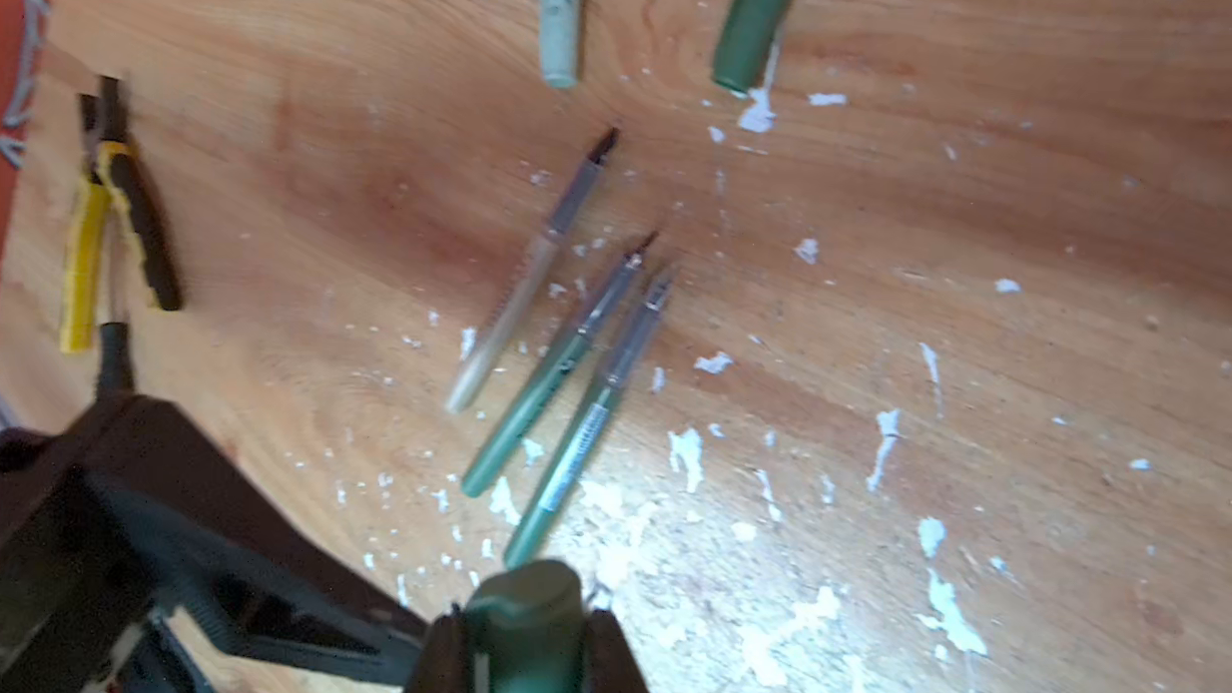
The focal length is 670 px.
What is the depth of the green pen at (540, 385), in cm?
25.0
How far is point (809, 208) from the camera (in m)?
0.206
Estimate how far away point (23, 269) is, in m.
0.534
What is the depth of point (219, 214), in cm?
38.5
